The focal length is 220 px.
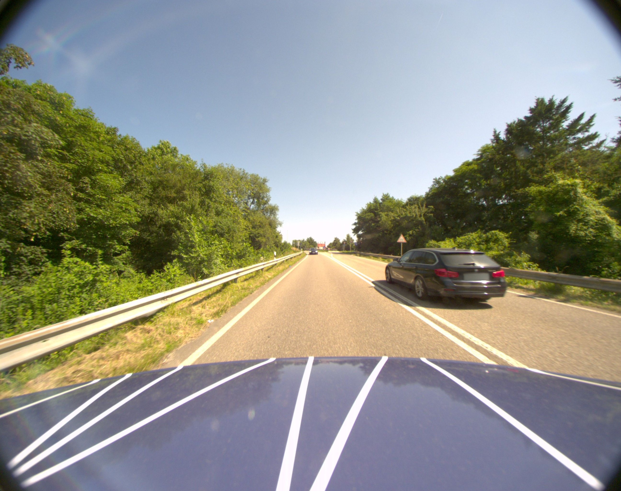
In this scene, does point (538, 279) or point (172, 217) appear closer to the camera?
point (538, 279)

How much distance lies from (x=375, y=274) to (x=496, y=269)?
8.98 metres

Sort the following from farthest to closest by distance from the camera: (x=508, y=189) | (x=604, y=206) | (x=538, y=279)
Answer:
(x=508, y=189) > (x=604, y=206) > (x=538, y=279)

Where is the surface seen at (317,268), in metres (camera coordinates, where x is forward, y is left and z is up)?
(16.93, -0.42, -1.60)

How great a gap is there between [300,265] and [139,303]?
12.9 metres

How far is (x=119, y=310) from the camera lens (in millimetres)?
5829

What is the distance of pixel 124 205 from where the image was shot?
41.9 ft

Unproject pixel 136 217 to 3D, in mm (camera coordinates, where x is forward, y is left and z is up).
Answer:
(13508, 10827, 1913)

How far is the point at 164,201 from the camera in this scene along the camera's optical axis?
59.7ft

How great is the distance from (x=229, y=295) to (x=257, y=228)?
27.9m

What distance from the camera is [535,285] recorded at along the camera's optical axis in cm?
382

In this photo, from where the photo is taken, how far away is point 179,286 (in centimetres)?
933

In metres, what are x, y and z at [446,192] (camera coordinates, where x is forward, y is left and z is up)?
(34.22, -21.09, 8.61)

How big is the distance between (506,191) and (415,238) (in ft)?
45.6

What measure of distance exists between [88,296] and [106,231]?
837 centimetres

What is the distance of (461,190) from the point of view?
116 ft

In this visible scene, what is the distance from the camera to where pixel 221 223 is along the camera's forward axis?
2015cm

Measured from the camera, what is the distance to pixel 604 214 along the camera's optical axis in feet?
46.2

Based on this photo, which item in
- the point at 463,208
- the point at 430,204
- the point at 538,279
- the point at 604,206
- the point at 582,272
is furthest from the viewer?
the point at 430,204

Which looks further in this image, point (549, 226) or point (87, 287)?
point (549, 226)

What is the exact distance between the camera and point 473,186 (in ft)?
105

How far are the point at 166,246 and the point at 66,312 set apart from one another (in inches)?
459

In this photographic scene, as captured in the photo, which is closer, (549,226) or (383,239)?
(549,226)
